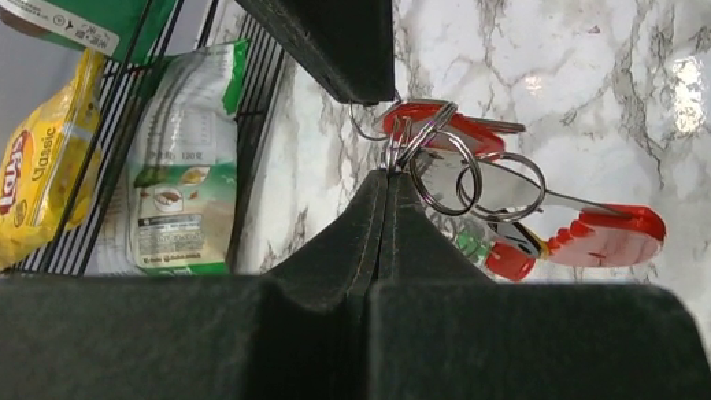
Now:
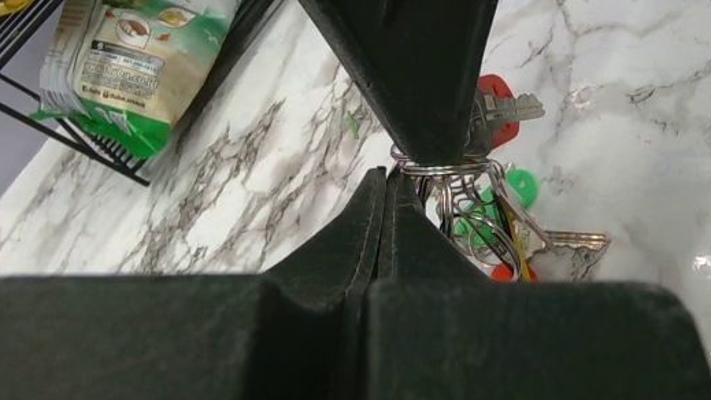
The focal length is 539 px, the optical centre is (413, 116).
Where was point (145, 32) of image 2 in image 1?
[178, 197]
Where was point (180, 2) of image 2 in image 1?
[194, 162]
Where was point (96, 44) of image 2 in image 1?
[142, 222]
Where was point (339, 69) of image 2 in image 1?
[341, 168]
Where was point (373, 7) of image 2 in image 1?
moved
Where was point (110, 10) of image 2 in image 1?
[143, 190]
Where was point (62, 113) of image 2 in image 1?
hidden
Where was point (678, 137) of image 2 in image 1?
[603, 140]
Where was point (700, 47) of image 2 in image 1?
[595, 70]
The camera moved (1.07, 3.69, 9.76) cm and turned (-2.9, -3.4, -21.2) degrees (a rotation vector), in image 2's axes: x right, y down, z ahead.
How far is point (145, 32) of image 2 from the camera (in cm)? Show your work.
In image 1: (178, 197)
Lens distortion: small
Without the rotation = (178, 197) rotated by (2.9, 3.4, 21.2) degrees = (207, 86)
Parallax in x = 207 - 145 = 62 px
Pixels from centre = 207 - 413 = -206 px
Depth = (focal length * move right - pixels from centre * move ahead) / parallax = (539 * 1.07 - (-206) * 9.76) / 62 = (576.73 - (-2010.56)) / 62 = 2587.29 / 62 = 41.7 cm
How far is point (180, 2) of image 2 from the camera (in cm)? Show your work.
In image 1: (194, 162)
Lens distortion: small
Without the rotation = (194, 162) rotated by (2.9, 3.4, 21.2) degrees = (233, 60)
Parallax in y = 60 - 2 = 58 px
Pixels from centre = 60 - 116 = -56 px
Depth = (focal length * move down - pixels from centre * move ahead) / parallax = (539 * 3.69 - (-56) * 9.76) / 58 = (1988.91 - (-546.56)) / 58 = 2535.47 / 58 = 43.7 cm
